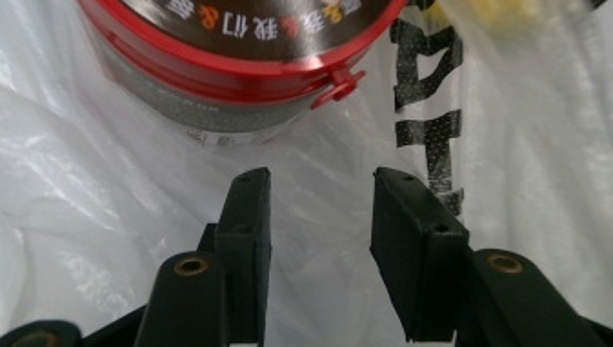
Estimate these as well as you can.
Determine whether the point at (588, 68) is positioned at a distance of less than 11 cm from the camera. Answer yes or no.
No
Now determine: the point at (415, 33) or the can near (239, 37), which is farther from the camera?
The point at (415, 33)
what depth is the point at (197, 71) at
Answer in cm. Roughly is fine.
About 6 cm
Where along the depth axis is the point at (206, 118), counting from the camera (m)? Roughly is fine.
About 0.09 m
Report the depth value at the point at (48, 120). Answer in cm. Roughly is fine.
About 12 cm
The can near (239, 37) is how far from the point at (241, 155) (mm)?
About 76 mm
